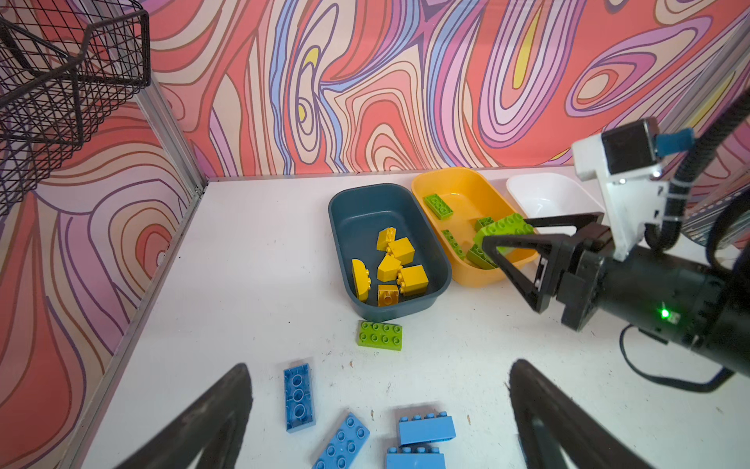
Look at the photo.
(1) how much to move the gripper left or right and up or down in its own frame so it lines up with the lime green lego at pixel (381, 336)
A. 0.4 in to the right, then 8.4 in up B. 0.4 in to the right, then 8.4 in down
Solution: B
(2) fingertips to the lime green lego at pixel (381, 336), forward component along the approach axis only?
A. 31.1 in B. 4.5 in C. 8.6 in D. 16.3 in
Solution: C
